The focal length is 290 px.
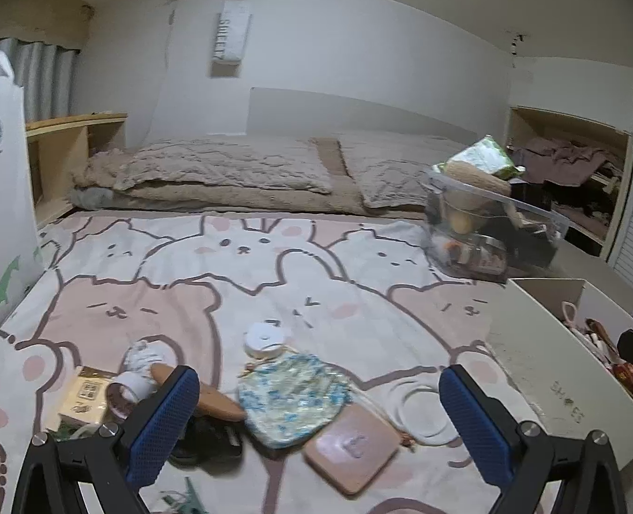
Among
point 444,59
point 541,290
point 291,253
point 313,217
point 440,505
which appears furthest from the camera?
point 444,59

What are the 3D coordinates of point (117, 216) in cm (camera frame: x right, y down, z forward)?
(-56.3, -13.0, 67.5)

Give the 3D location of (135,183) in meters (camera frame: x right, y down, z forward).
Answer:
(-0.515, -0.225, 0.694)

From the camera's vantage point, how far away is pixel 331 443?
0.210 meters

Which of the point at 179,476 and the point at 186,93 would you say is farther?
the point at 186,93

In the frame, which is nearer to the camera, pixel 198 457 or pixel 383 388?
pixel 198 457

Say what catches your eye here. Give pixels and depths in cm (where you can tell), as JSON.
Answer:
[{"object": "round white tape measure", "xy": [264, 339], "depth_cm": 34.0}, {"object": "pink square case", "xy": [352, 450], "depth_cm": 20.6}, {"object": "white ring", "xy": [420, 413]}, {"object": "cartoon bedspread", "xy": [309, 254], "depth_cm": 57.8}, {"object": "small jar", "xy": [129, 388], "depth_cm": 20.1}, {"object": "green clip", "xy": [190, 502], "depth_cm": 14.7}]

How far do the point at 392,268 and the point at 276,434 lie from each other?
428mm

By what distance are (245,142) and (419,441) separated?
0.974m

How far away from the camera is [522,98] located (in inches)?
44.68

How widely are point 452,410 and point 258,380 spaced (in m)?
0.226

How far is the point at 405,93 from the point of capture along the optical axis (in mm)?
1158

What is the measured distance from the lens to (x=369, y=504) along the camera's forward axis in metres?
0.168

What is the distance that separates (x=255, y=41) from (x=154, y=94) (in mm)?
478

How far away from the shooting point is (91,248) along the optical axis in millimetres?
483

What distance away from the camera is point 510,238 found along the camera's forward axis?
0.538 meters

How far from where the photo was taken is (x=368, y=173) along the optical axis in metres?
0.947

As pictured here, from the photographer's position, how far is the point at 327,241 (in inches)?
25.61
